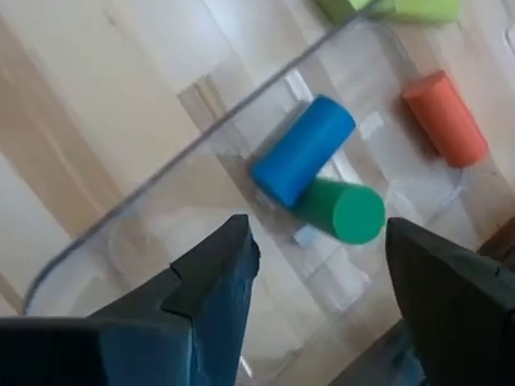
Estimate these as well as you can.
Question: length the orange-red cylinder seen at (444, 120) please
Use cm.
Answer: 6.6

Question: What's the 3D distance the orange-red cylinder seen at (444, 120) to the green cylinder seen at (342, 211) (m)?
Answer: 0.108

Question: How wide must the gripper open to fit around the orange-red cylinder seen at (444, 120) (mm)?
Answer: 31

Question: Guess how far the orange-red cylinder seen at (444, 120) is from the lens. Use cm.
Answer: 25.8

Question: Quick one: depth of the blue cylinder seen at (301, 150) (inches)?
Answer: 8.9

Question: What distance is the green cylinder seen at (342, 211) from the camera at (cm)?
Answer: 19.6

